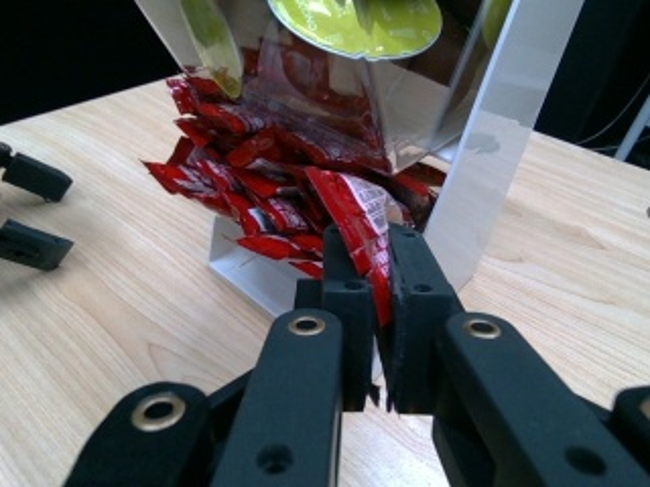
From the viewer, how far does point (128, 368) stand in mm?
238

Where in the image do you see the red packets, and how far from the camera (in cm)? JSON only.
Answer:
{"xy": [248, 183], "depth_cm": 18.9}

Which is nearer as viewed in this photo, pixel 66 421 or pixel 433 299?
pixel 433 299

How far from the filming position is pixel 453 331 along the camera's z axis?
0.237ft

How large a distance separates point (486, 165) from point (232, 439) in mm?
186

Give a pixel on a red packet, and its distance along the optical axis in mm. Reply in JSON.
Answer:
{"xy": [362, 236], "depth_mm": 97}

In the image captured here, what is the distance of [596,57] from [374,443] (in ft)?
5.012

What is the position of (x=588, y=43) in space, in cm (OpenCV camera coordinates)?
(80.7, -61.4, 133.1)

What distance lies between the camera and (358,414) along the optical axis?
8.86 inches

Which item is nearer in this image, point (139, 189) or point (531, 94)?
point (531, 94)

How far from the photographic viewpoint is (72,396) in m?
0.224

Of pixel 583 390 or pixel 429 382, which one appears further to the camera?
pixel 583 390

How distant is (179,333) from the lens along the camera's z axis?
259 mm

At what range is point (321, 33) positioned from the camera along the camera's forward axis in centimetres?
12.2

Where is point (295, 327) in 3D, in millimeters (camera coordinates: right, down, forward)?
(-5, 15, 76)

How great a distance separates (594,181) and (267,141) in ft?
1.256

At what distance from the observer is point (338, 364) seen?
65 millimetres

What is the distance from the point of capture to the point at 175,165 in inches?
8.87

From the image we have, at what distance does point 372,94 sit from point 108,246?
0.251 meters
